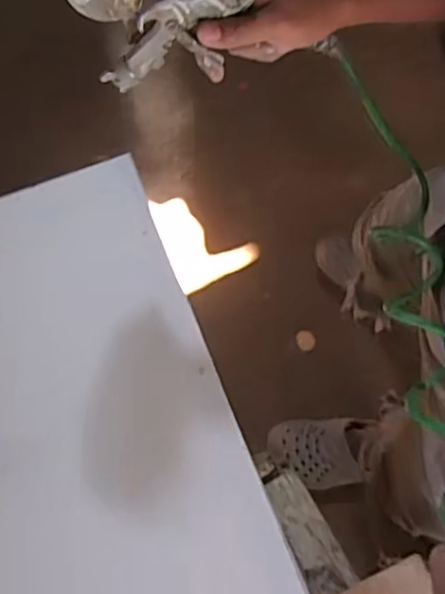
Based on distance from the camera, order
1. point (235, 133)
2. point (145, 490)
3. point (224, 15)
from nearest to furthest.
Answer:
point (224, 15) → point (145, 490) → point (235, 133)

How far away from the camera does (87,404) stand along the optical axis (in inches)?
25.11

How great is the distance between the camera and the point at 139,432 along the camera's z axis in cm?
63.7

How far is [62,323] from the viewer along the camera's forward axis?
650 millimetres

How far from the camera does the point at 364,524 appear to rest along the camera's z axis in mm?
1330

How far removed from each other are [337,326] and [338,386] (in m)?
0.13

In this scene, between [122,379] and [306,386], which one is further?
[306,386]

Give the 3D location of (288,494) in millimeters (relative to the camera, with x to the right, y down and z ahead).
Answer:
(60, 180, 663)

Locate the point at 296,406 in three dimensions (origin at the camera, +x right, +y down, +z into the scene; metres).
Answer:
(0.150, 0.212, 1.383)

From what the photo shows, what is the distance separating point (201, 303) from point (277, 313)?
0.18 metres

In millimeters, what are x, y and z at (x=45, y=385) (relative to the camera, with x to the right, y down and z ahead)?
(-181, 85, 637)

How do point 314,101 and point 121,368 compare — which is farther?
point 314,101

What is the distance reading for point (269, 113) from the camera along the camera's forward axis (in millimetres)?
1450

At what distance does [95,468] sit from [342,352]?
905 millimetres

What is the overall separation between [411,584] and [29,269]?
46.2cm

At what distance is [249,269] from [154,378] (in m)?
0.87

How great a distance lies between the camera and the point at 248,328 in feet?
4.77

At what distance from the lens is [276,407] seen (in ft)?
4.52

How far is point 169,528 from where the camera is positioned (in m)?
0.62

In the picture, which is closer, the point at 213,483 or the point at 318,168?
the point at 213,483

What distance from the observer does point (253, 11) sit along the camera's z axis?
0.45 metres

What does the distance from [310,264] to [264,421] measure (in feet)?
1.26

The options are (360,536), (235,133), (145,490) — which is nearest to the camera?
(145,490)
